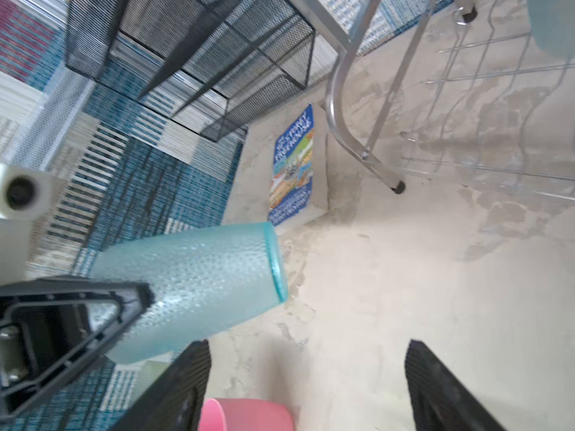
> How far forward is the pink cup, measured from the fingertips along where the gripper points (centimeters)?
9.8 centimetres
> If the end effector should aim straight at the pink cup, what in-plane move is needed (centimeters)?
left by 6.6 centimetres, down by 23.5 centimetres
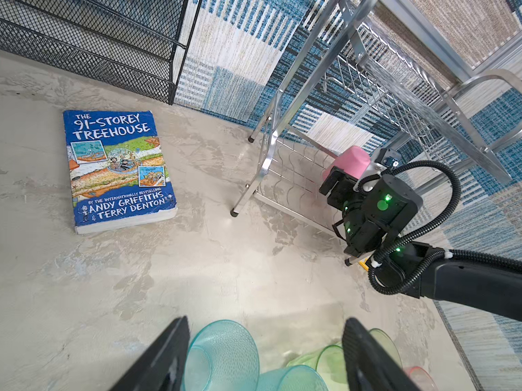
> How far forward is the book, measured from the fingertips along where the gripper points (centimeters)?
25.8 centimetres
